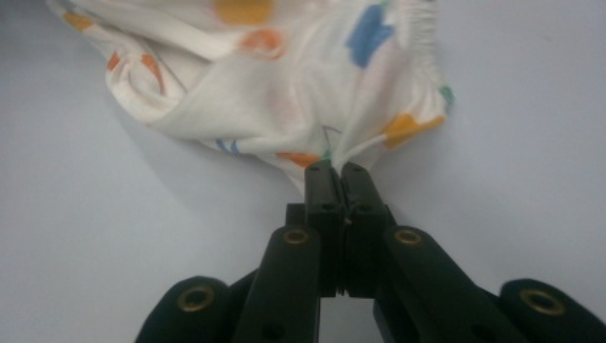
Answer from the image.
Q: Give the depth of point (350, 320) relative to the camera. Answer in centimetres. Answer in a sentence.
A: Point (350, 320) is at a depth of 11.1 cm.
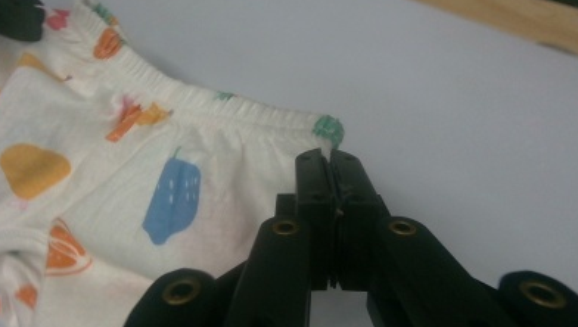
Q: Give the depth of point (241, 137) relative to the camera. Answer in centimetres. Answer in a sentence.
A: Point (241, 137) is at a depth of 16.4 cm.
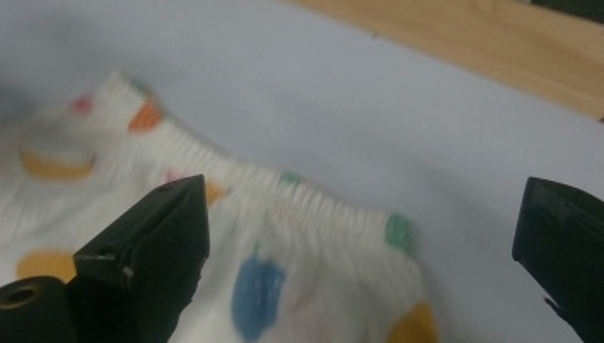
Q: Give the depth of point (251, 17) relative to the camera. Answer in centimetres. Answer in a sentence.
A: Point (251, 17) is at a depth of 23.7 cm.
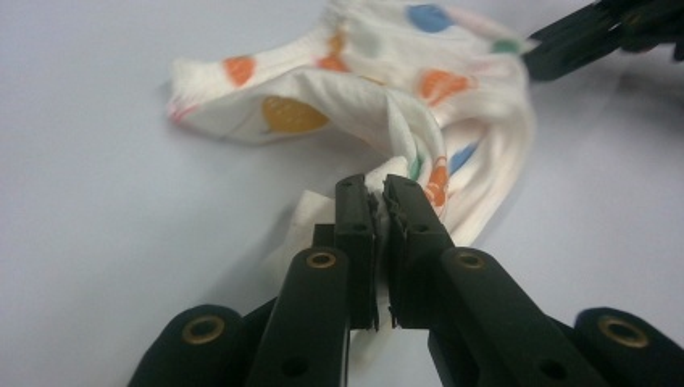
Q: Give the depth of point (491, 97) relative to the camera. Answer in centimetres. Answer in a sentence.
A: Point (491, 97) is at a depth of 16.2 cm.
